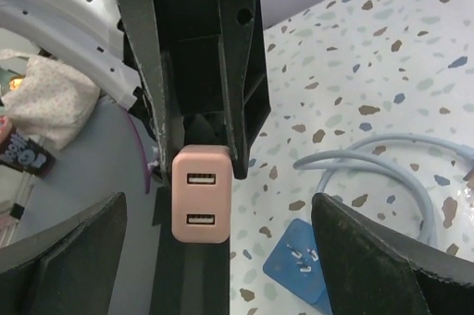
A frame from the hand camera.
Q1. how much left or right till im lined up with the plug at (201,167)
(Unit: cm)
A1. 0.7 left

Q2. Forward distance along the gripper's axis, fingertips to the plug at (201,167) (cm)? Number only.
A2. 1.3

